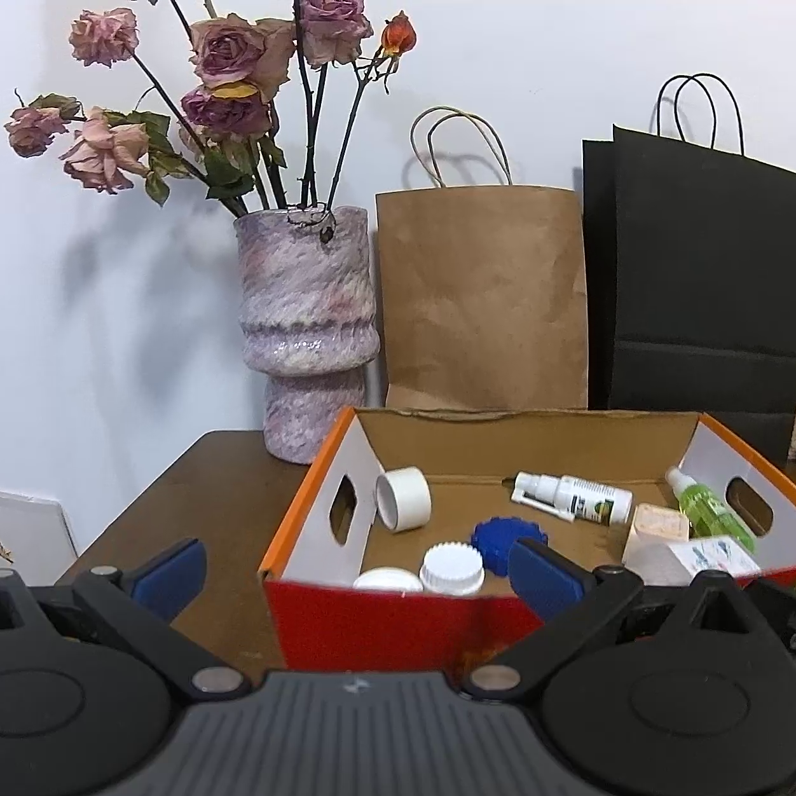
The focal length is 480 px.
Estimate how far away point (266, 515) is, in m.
0.38
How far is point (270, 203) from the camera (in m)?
0.39
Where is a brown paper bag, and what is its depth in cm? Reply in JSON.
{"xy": [482, 268], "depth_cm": 42.4}
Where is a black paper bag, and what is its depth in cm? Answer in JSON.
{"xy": [695, 236], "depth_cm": 33.3}
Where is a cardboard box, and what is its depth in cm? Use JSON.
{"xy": [330, 538], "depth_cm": 27.2}
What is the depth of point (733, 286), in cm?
33.7
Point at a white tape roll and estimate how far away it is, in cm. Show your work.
Position in the image: (401, 492)
Endpoints: (397, 470), (410, 529)
Apparent size = √((410 − 397)² + (529 − 470)²) = 60 px
True size ≈ 4.3 cm
Distance = focal length × true size ÷ apparent size = 480 × 4.3 ÷ 60 = 34.4 cm
